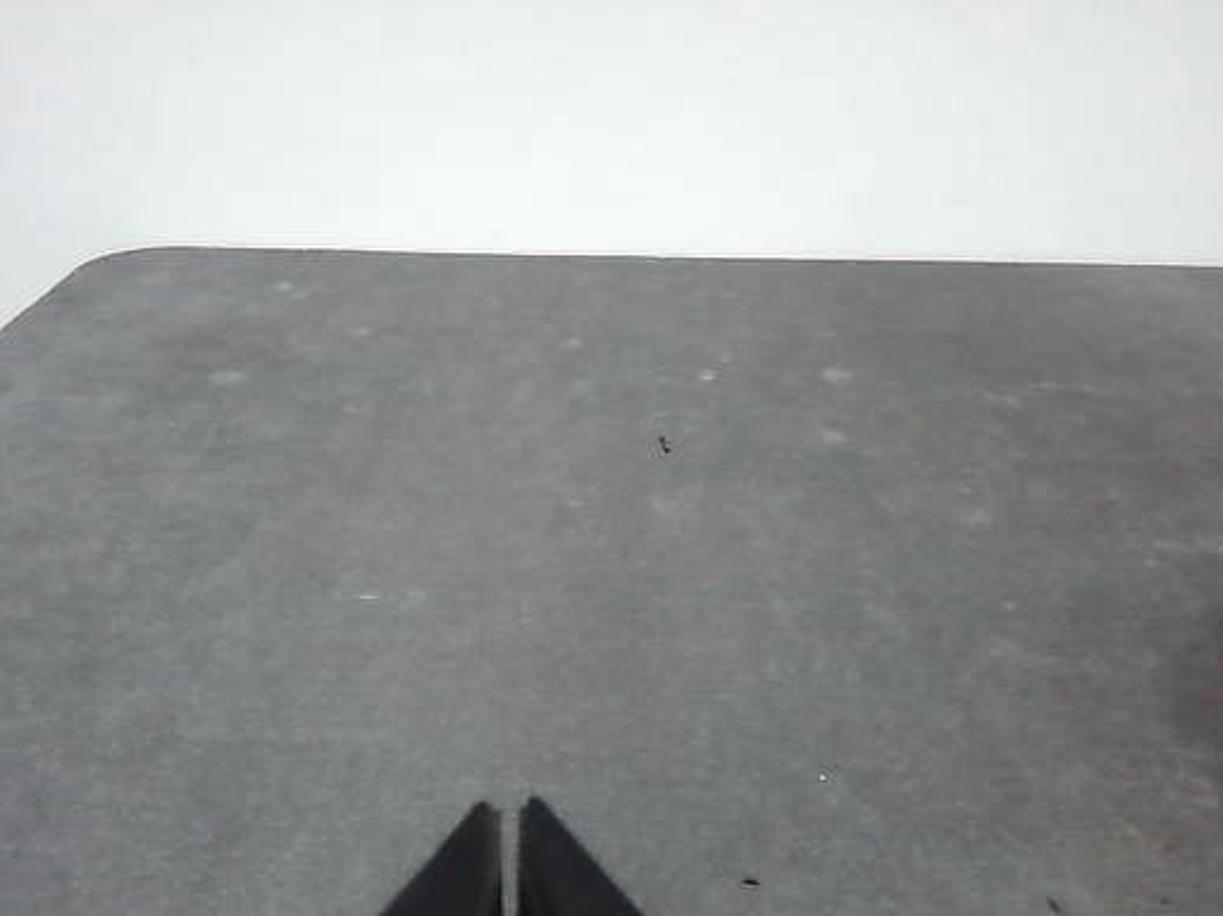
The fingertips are 12 centimeters off the table.
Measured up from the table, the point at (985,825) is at 0 centimeters.
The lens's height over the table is 21 centimeters.
